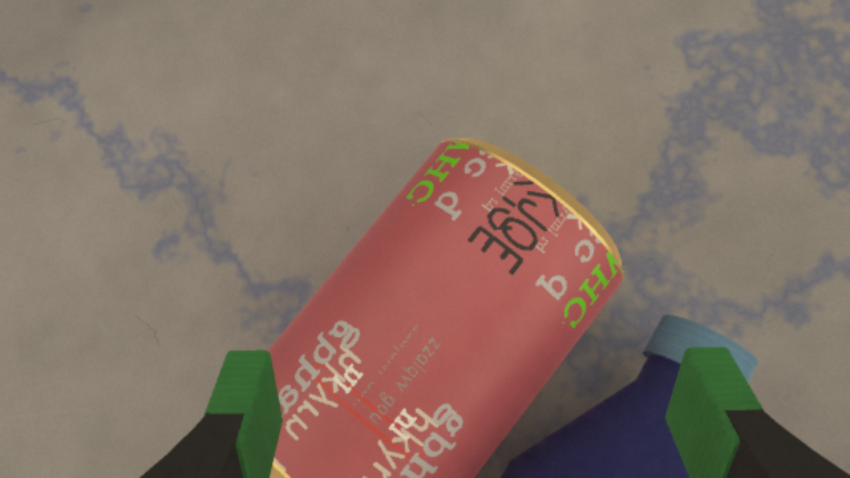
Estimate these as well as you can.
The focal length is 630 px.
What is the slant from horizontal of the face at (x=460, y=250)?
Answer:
5 deg
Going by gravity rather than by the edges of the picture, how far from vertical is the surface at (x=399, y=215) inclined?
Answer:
44 deg
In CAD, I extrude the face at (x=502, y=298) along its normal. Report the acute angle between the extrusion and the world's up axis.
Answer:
20 deg
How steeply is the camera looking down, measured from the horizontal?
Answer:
75 deg
